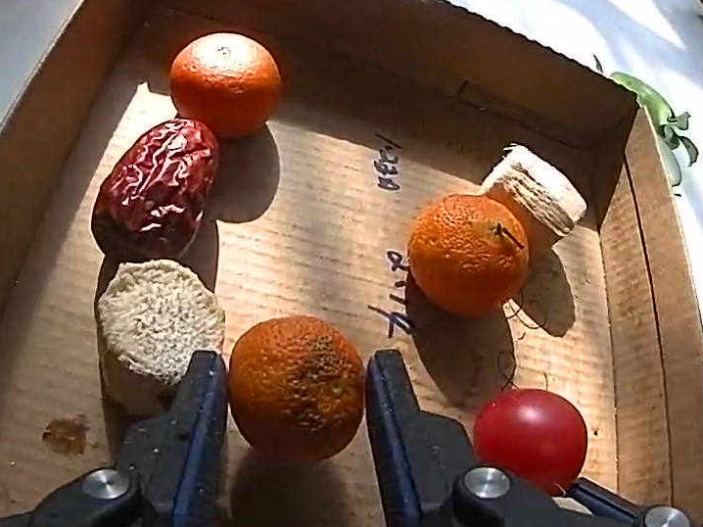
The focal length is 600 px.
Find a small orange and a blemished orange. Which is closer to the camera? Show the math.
Small orange: at (225, 84), depth ≈ 16.6 cm
Blemished orange: at (297, 387), depth ≈ 11.3 cm
Depths: 11.3 < 16.6
Closer to the camera: blemished orange
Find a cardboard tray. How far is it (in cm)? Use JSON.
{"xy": [659, 258], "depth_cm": 18.3}
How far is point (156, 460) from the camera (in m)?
0.09
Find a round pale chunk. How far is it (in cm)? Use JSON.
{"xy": [160, 331], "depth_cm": 12.6}
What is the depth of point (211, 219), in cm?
16.9
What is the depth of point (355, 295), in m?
0.17
